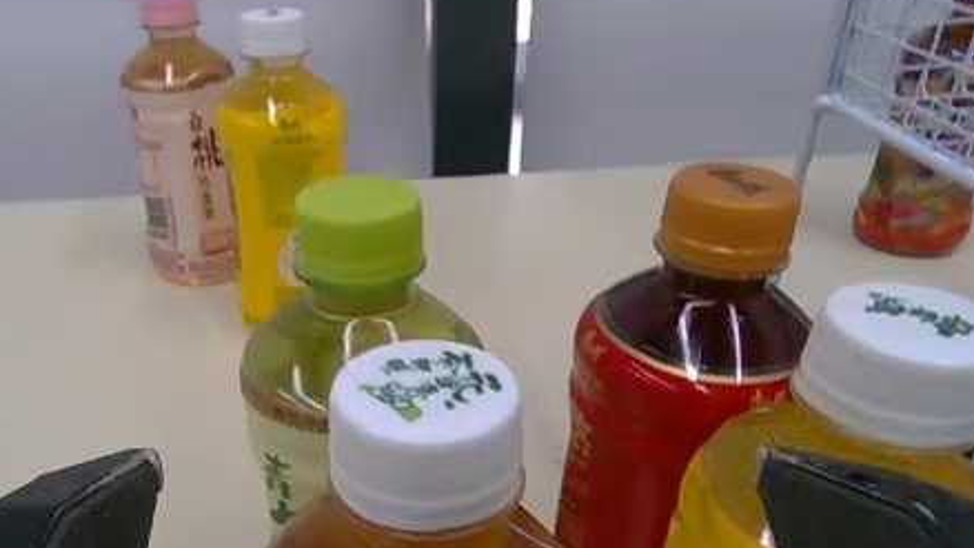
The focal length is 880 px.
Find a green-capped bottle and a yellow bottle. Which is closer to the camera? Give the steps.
Green-capped bottle: at (362, 302), depth ≈ 20.1 cm
Yellow bottle: at (282, 120), depth ≈ 39.0 cm
Comparison: 20.1 < 39.0
Closer to the camera: green-capped bottle
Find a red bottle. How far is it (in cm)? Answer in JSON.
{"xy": [686, 347], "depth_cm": 20.4}
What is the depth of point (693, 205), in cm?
19.5
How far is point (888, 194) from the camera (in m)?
0.51
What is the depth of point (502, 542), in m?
0.14
